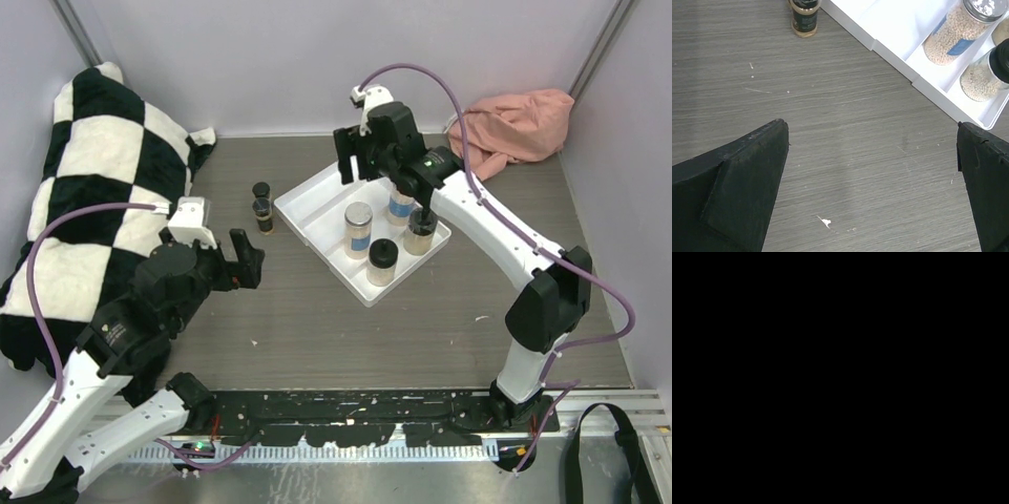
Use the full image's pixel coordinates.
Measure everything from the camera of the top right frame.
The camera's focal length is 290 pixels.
Q: need to line the fingers up with the tiny bottles located at (806, 5), which way, left or right? Tell me briefly.
A: Left, judging by the image.
Q: i need the depth for the tiny bottles located at (806, 5)
Tell me briefly.
A: Somewhere near 37.7 cm.
